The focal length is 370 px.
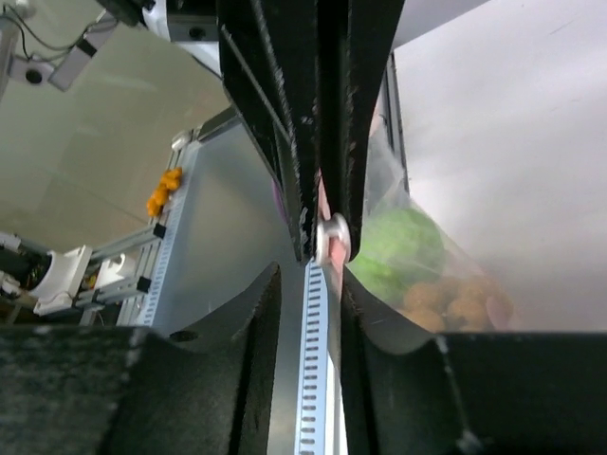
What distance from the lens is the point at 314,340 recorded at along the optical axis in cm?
44.7

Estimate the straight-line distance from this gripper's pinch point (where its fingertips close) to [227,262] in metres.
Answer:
0.479

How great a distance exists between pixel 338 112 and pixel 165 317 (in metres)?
0.614

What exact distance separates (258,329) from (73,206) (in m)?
1.707

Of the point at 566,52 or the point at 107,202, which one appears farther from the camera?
the point at 107,202

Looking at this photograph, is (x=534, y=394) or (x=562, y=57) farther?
(x=562, y=57)

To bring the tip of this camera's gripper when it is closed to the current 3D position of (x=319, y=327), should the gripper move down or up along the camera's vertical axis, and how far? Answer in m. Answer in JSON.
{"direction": "down", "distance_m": 0.102}

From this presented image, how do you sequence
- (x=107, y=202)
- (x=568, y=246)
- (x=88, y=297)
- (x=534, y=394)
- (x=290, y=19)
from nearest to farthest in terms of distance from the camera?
(x=534, y=394) → (x=290, y=19) → (x=568, y=246) → (x=88, y=297) → (x=107, y=202)

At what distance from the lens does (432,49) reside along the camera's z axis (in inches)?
21.92

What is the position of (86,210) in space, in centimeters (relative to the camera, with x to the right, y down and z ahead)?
(-92.2, -8.0, 153.5)

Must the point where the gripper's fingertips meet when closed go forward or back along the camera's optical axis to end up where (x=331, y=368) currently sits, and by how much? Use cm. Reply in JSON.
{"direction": "forward", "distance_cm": 26.9}

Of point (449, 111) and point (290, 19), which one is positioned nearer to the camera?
point (290, 19)

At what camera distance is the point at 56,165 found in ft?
4.600

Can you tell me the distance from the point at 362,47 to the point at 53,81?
68.8cm

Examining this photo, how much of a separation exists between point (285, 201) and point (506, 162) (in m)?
0.362

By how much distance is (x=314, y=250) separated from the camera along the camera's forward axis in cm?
12.2

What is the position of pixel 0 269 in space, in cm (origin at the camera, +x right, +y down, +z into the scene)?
(-62.7, 8.1, 74.8)

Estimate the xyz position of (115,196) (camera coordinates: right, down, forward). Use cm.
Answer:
(-82.7, -14.3, 158.3)

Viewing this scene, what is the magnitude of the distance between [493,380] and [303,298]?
45.8 cm

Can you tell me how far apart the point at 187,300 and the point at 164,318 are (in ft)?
0.193

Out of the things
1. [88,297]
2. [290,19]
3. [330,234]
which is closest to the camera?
[290,19]

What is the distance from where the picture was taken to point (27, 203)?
140.7 centimetres

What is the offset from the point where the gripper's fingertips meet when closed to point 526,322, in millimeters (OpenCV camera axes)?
(197, 66, 178)

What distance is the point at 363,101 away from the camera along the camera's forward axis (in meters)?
0.110

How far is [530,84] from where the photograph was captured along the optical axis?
429 millimetres

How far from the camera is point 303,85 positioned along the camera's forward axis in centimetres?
10.4

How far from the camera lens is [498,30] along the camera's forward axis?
49.8cm
